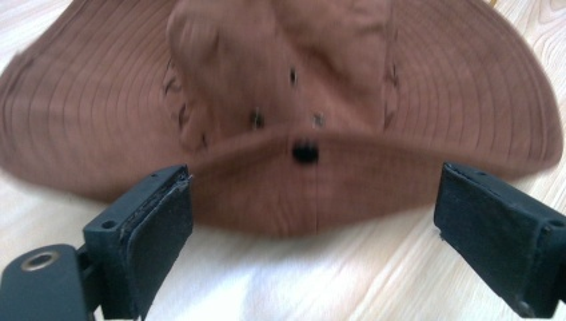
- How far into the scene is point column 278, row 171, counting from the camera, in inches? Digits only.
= 5.5
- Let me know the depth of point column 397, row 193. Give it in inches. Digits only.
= 6.0
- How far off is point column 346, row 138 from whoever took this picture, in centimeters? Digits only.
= 14.1
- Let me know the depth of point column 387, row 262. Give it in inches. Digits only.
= 6.7
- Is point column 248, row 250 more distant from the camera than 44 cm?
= no
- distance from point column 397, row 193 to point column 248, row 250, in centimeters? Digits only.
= 9.3
